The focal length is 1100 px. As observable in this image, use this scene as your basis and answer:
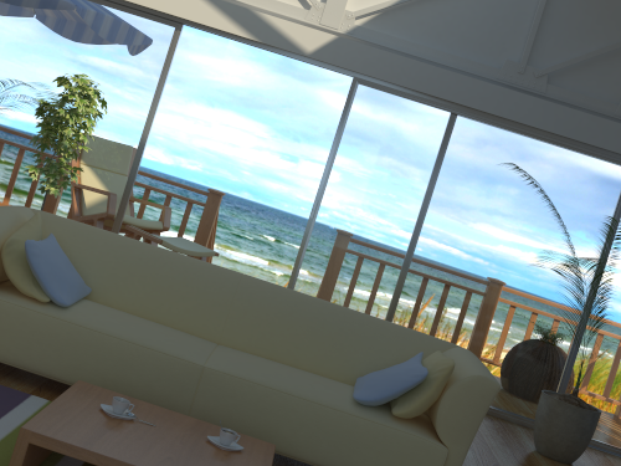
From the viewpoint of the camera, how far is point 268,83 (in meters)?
14.3

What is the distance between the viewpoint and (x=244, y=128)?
46.9 ft

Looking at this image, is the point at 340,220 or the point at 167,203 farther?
the point at 167,203

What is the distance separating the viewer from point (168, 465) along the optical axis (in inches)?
141

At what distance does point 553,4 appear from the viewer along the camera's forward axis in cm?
771

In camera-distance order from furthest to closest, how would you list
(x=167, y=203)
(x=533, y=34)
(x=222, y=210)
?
(x=222, y=210) → (x=167, y=203) → (x=533, y=34)

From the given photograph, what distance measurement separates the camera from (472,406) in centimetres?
470

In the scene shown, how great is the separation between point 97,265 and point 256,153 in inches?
358

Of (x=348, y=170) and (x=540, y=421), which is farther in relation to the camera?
(x=348, y=170)

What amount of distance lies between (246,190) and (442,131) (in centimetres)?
686

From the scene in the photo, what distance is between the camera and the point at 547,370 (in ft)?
25.6

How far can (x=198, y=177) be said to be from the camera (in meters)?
14.3

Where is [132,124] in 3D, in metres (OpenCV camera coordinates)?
(-1.28, -0.77, 7.82)

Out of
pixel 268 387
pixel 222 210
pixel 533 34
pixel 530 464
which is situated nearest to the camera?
pixel 268 387

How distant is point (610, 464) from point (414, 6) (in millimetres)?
3359

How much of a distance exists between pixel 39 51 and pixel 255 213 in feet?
22.2

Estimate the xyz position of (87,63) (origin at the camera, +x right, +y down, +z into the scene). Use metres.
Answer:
(-1.60, -1.21, 7.81)

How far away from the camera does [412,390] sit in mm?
4816

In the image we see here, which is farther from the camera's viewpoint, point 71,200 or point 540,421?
point 71,200

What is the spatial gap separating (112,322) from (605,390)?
4.29 meters

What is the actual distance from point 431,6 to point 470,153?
1.07 m

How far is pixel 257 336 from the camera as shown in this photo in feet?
17.4

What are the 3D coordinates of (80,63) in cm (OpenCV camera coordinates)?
(-166, -121, 780)
